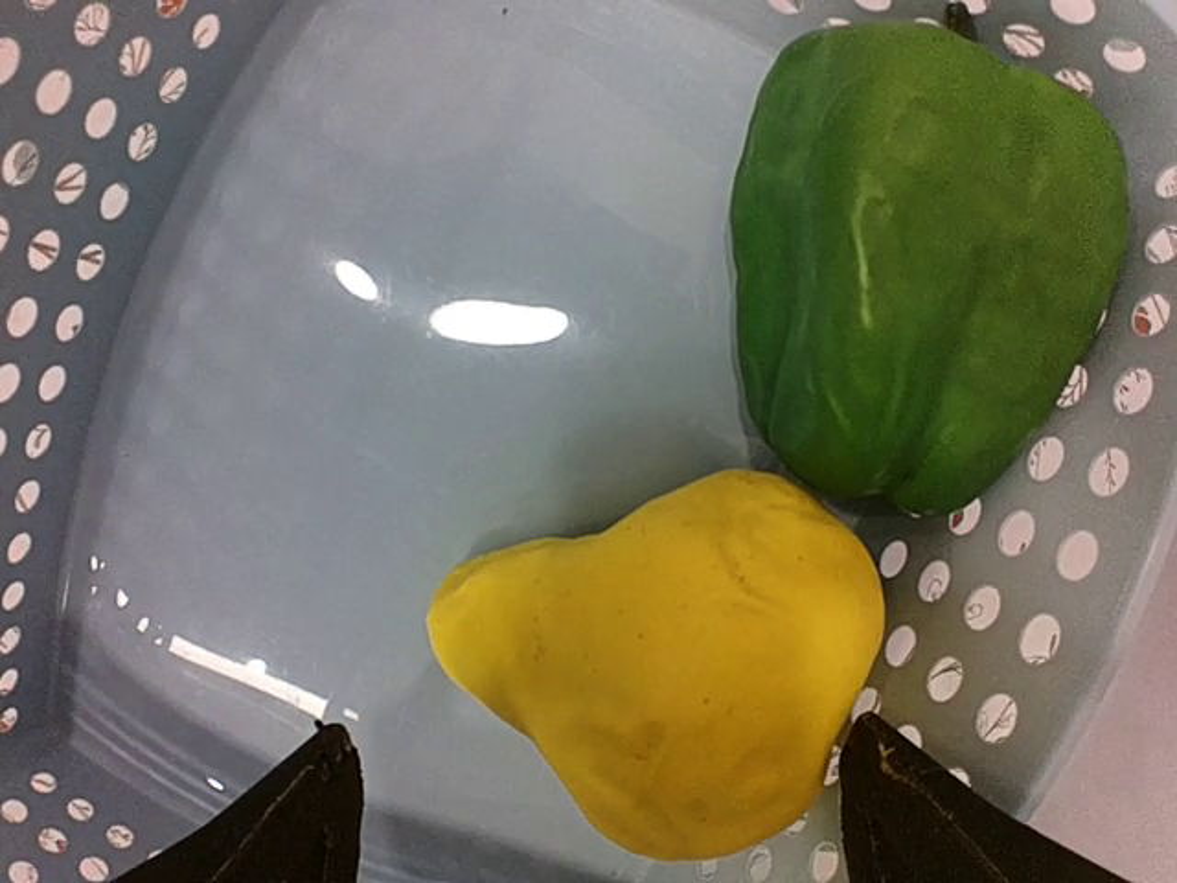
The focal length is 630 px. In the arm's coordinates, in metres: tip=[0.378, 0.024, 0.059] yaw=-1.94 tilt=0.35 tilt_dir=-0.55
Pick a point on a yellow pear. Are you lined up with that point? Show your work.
Yellow pear: pixel (681, 653)
Spot straight below the gripper: (599, 757)
Offset right in the picture ≈ 0.012 m
Offset up in the picture ≈ 0.022 m
Picture right, in the arm's axes = (cos(yaw), sin(yaw)) = (cos(-1.94), sin(-1.94)) = (-0.361, -0.933)
Picture up, in the arm's axes = (-sin(yaw), cos(yaw)) = (0.933, -0.361)
Move = offset right × picture right + offset up × picture up = 0.012 × (-0.361, -0.933) + 0.022 × (0.933, -0.361) = (0.016, -0.019) m
Target = tip + move = (0.378, 0.024) + (0.016, -0.019) = (0.394, 0.005) m
Distance to move = √(0.016² + (-0.019)²) = 0.025 m
Lined up (within 0.02 m)? 0.025 ≥ 0.02, so no
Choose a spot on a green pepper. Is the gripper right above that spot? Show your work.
Green pepper: pixel (929, 194)
Spot straight below the gripper: (599, 757)
Offset right in the picture ≈ 0.047 m
Offset up in the picture ≈ 0.086 m
Picture right, in the arm's axes = (cos(yaw), sin(yaw)) = (cos(-1.94), sin(-1.94)) = (-0.361, -0.933)
Picture up, in the arm's axes = (-sin(yaw), cos(yaw)) = (0.933, -0.361)
Move = offset right × picture right + offset up × picture up = 0.047 × (-0.361, -0.933) + 0.086 × (0.933, -0.361) = (0.063, -0.075) m
Target = tip + move = (0.378, 0.024) + (0.063, -0.075) = (0.441, -0.051) m
Distance to move = √(0.063² + (-0.075)²) = 0.098 m
Lined up (within 0.02 m)? 0.098 ≥ 0.02, so no
